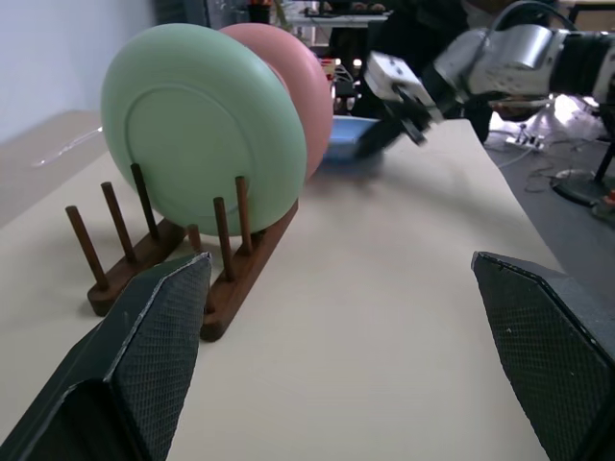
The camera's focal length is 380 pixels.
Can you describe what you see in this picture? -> I see a green plate and a pink plate standing in a brown peg rack on a pale table, with a robot arm reaching toward a blue item farther back and my own dark gripper fingers in the foreground.
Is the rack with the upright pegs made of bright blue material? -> No, the rack with the upright pegs is dark brown and looks wooden.
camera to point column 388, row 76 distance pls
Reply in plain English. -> Roughly 16.3 inches.
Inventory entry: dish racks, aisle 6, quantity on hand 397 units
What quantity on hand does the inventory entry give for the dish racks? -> 397 units
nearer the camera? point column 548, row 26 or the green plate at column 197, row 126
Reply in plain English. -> The nearer one is the green plate at column 197, row 126.
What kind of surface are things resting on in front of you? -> A pale, cream-coloured tabletop
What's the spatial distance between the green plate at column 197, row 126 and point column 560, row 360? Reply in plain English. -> It's about 11.2 inches.
